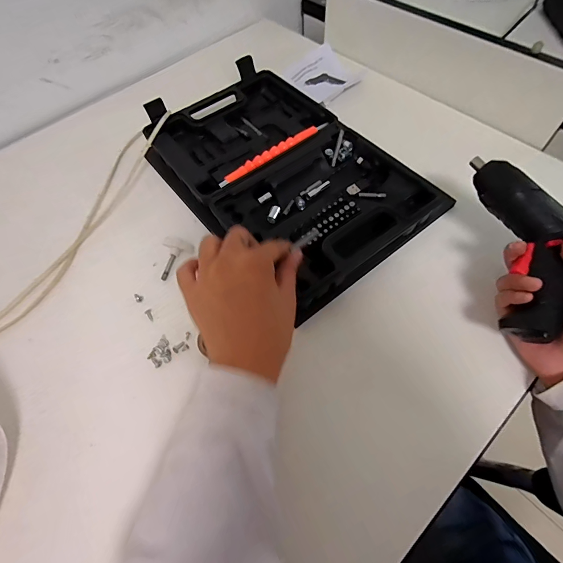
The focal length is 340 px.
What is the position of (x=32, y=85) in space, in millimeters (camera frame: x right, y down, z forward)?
(-355, -279, 486)

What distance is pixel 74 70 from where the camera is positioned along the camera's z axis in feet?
1.676

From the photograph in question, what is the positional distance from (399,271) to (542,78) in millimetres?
288

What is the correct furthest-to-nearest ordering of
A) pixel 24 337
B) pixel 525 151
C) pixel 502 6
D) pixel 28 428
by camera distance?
pixel 502 6 → pixel 525 151 → pixel 24 337 → pixel 28 428

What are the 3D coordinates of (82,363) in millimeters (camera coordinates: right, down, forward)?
(-197, 81, 339)

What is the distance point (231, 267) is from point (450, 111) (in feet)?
1.516

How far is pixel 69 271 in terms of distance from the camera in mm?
381

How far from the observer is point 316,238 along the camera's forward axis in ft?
1.153

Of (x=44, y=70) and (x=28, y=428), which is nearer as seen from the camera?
(x=28, y=428)

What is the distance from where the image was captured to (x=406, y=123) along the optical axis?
569 mm

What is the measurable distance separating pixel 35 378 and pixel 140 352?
10.3 centimetres

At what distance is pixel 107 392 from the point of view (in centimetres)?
32.3

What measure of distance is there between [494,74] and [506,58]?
2.1 cm

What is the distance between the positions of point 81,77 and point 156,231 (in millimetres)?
315

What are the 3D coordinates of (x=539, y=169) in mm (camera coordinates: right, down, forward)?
(353, -152, 469)

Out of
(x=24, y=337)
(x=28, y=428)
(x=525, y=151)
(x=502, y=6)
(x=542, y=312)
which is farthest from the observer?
(x=502, y=6)

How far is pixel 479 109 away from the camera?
478 millimetres

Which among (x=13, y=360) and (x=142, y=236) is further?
(x=142, y=236)

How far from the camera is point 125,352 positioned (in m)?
0.341

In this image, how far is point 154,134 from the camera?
1.448ft

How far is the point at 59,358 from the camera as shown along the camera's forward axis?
13.42 inches

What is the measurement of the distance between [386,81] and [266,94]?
0.675 ft

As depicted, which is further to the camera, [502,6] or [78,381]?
[502,6]
